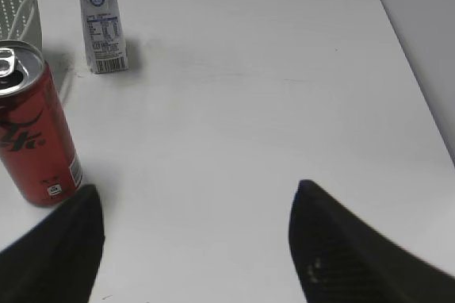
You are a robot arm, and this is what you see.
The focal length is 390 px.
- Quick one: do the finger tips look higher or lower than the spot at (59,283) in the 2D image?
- In the 2D image, the finger tips appear higher than the spot at (59,283).
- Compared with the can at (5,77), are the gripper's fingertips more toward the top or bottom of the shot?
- The gripper's fingertips are closer to the bottom edge than the can at (5,77).
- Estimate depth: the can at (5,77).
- Looks like 250 millimeters.
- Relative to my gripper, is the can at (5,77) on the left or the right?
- Hmm, left.
